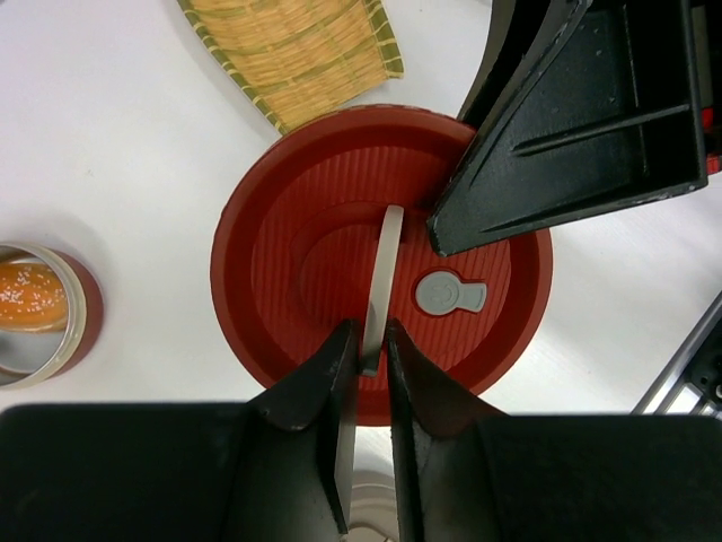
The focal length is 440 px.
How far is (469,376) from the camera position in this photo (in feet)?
0.54

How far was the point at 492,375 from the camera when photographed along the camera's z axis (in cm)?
16.2

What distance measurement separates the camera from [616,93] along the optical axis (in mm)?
126

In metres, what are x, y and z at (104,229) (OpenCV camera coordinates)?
(-0.236, -0.038, 0.392)

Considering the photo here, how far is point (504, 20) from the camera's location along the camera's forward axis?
0.508ft

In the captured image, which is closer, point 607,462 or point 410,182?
point 607,462

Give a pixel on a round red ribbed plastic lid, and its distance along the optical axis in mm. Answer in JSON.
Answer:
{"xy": [271, 237], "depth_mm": 147}

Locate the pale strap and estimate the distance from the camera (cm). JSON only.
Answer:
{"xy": [384, 271], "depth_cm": 13.6}

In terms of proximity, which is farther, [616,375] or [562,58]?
[616,375]

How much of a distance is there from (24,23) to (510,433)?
54.2 cm

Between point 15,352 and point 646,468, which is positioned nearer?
point 646,468

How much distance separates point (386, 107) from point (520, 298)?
81 mm

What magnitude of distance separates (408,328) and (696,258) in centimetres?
43.4

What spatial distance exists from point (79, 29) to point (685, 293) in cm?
63.9

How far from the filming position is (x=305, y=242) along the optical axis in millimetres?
148

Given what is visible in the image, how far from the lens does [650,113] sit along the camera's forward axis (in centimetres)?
12.3

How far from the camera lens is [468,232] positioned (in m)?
0.13

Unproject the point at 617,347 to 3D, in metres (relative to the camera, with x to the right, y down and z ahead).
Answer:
(0.248, 0.075, 0.432)

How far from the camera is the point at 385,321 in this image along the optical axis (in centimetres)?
13.6
